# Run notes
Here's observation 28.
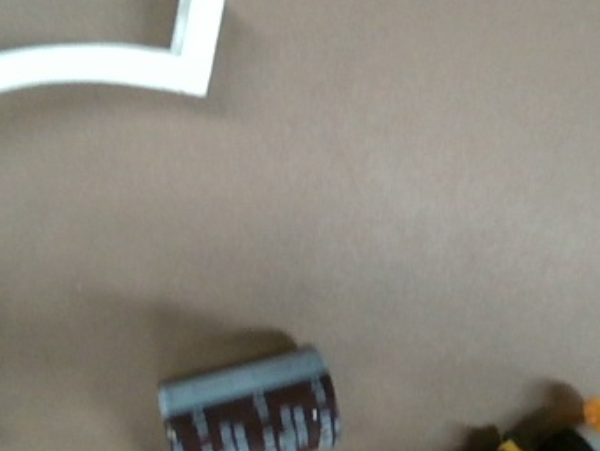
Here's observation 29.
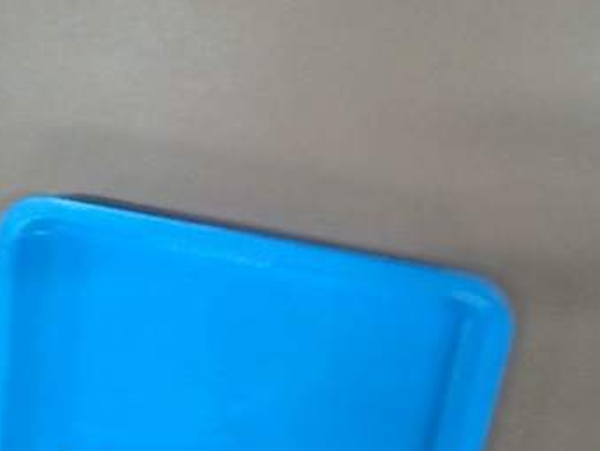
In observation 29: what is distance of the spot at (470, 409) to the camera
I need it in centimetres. 43.6 cm
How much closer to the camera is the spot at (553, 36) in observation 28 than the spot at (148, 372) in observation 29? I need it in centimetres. 26.5 cm
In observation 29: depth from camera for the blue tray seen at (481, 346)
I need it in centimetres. 43.0 cm
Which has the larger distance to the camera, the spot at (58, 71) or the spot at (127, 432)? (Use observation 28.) the spot at (127, 432)
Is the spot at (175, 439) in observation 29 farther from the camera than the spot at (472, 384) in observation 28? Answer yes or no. yes
